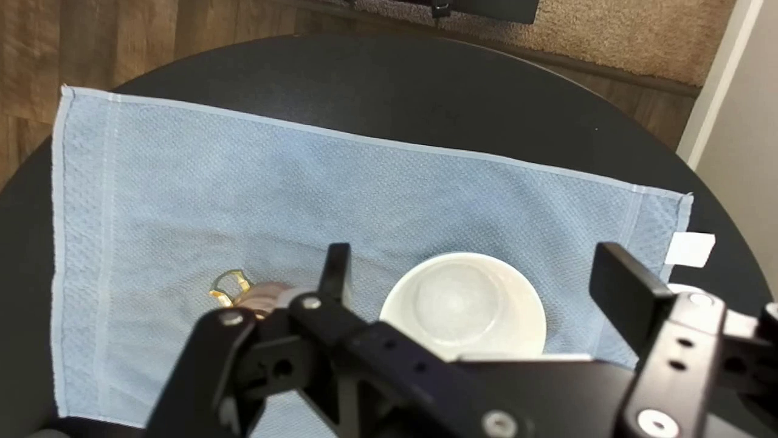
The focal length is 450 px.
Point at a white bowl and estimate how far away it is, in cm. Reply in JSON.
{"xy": [459, 304], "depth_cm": 48.2}
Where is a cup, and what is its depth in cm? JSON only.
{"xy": [267, 293], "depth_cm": 48.0}
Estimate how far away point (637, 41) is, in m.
1.119
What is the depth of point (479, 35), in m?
1.134
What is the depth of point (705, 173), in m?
1.084
